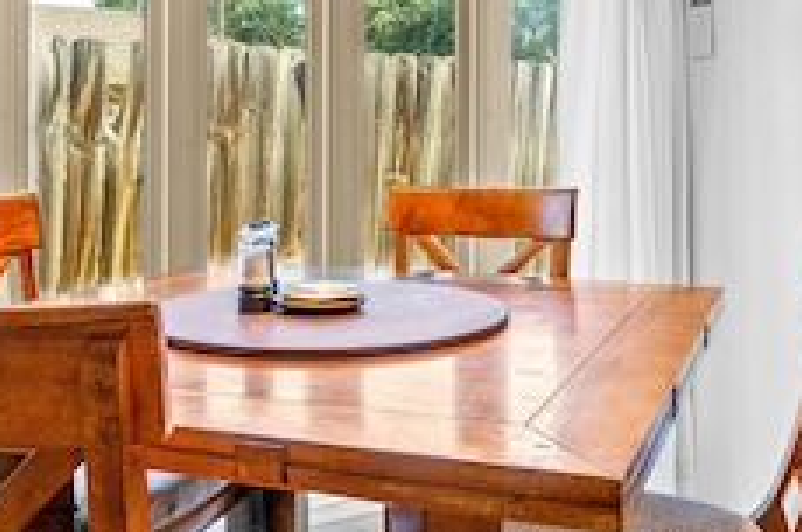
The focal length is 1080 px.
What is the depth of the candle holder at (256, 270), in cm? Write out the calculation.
Edge pixels: (259, 218), (259, 311)
Real span ≈ 15.3 cm
Apparent span = 311 - 218 = 93 px
Depth = focal length × real span / apparent span = 1080 × 15.3 / 93 = 177.7 cm
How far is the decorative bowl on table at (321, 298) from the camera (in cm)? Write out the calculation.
Edge pixels: (278, 297), (365, 297)
Real span ≈ 13.9 cm
Apparent span = 365 - 278 = 87 px
Depth = focal length × real span / apparent span = 1080 × 13.9 / 87 = 172.6 cm
